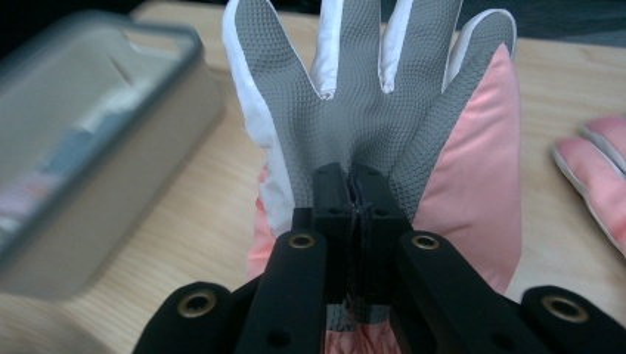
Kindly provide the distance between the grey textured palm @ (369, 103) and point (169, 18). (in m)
0.498 metres.

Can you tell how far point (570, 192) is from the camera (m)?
0.245 metres.

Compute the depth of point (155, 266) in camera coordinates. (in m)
0.268 metres.

